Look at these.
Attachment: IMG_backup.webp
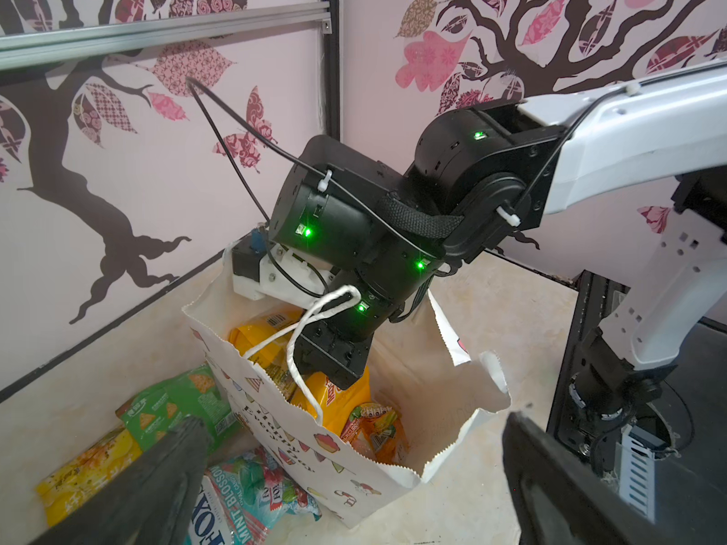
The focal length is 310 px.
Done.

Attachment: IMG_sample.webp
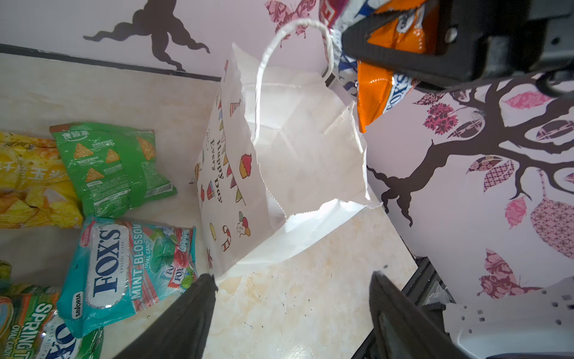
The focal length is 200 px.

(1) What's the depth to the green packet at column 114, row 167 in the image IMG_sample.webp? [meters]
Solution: Approximately 0.300 m.
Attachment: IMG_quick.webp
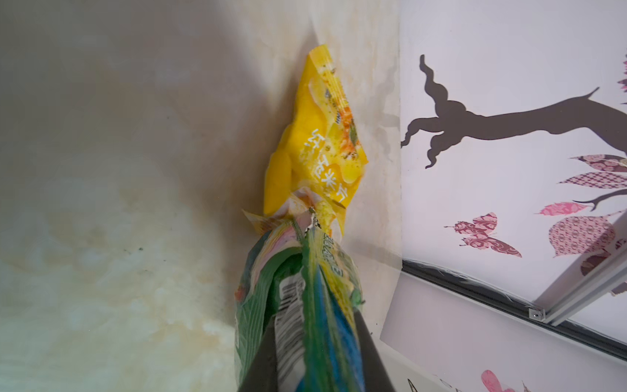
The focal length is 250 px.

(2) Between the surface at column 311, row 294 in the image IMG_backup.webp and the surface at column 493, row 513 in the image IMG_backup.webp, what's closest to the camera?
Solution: The surface at column 311, row 294 in the image IMG_backup.webp.
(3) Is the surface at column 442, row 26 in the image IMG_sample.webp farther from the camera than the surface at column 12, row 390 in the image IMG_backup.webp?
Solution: No.
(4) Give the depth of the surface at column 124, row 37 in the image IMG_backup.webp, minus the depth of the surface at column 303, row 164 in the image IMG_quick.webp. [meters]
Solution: 0.260 m.
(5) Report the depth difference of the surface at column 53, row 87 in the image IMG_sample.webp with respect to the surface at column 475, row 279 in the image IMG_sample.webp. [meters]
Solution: Approximately -0.232 m.
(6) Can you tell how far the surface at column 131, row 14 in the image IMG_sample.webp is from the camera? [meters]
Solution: Approximately 0.425 m.
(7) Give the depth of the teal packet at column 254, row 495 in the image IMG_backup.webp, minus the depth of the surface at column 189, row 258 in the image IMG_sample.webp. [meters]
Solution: 0.047 m.
